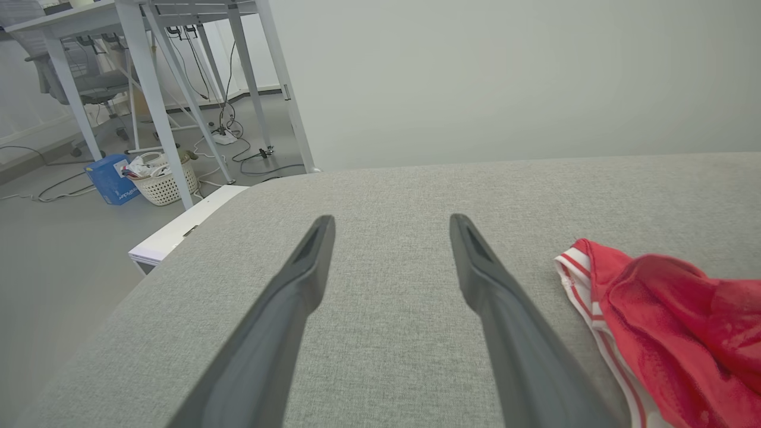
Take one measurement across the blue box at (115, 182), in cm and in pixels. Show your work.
True size ≈ 22.6 cm
Endpoints: (103, 158), (125, 202)
Size in pixels = √((125 − 103)² + (202 − 158)²) = 49 px
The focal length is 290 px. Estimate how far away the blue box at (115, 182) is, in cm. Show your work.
Distance from the camera = focal length × true size ÷ size in pixels = 290 × 22.6 ÷ 49 = 133.8 cm
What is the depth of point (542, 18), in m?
0.49
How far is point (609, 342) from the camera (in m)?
0.18
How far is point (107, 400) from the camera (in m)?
0.20
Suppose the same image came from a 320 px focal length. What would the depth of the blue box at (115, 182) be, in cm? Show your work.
Distance from the camera = focal length × true size ÷ size in pixels = 320 × 22.6 ÷ 49 = 147.6 cm
